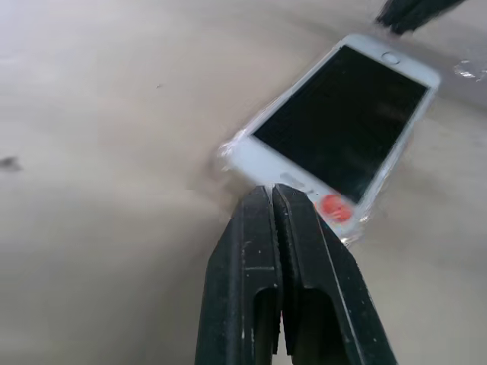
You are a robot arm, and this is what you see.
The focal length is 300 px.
Prompt: camera to the small round red sticker at column 333, row 207 distance pls
Round it.
Response: About 11 cm

Prompt: How wide is the small round red sticker at column 333, row 207 where the fingers would close on it? Round it.
Response: About 1 cm

Prompt: How far from the camera would you say the white smartphone at column 330, row 138 is? Round it.
Response: About 13 cm

